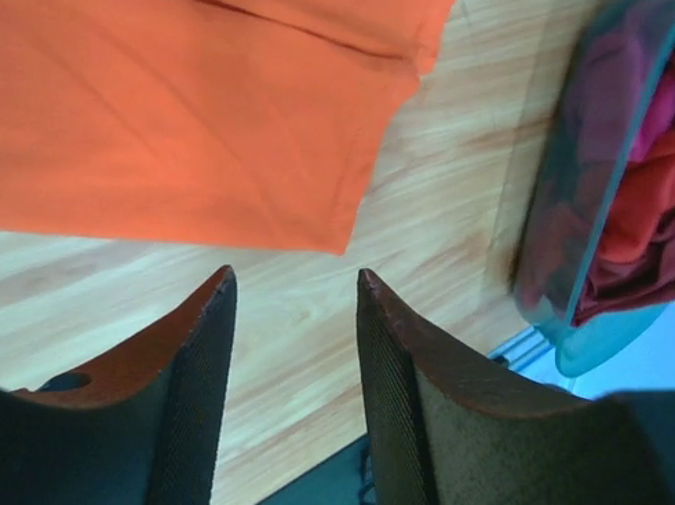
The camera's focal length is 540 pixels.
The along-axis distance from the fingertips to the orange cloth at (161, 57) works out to 117 mm.
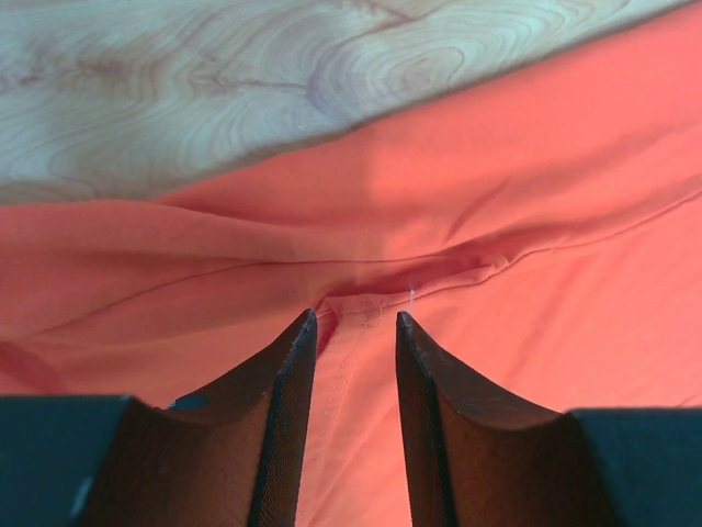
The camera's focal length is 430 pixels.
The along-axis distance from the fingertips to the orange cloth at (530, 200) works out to 66 mm.
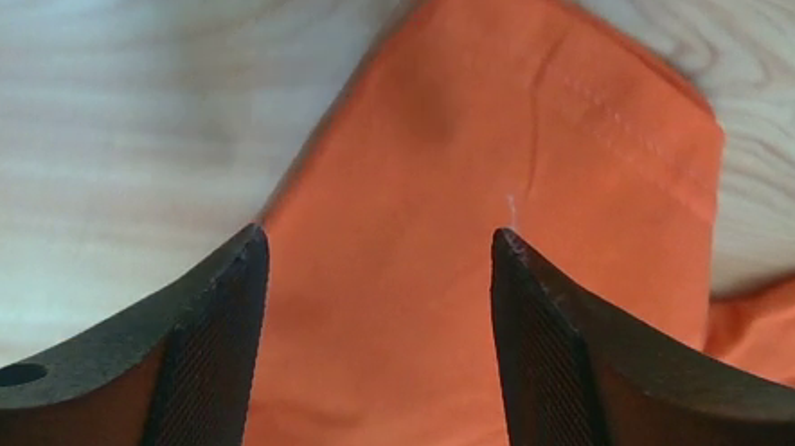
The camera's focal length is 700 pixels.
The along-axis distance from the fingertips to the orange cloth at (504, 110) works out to 30 mm.
